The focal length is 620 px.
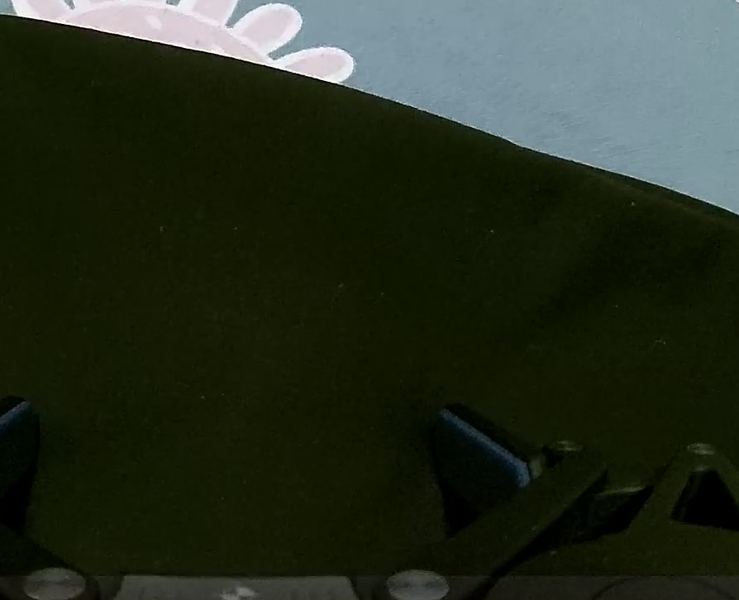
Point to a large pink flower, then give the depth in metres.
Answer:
(177, 16), 0.189 metres

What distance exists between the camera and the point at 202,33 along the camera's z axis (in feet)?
0.62

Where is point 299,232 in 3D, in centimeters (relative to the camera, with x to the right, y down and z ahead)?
(-1.8, -1.7, 15.6)

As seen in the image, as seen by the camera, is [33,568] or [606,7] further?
[606,7]

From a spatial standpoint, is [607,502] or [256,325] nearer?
[607,502]

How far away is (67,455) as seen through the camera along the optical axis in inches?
4.98

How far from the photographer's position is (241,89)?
162 mm

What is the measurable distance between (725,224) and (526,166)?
80mm

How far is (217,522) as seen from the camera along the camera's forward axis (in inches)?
5.07

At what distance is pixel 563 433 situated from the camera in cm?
15.3

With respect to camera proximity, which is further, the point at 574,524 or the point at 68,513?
the point at 68,513

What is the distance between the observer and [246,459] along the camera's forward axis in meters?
0.14

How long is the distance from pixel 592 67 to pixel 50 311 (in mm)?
209

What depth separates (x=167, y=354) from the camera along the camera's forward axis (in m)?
0.14

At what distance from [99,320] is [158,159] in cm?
4.6

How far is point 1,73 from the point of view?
0.15m

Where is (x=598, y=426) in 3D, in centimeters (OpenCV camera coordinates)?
(6.3, 3.4, 15.7)

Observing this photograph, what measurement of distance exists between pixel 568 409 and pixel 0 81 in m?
0.18
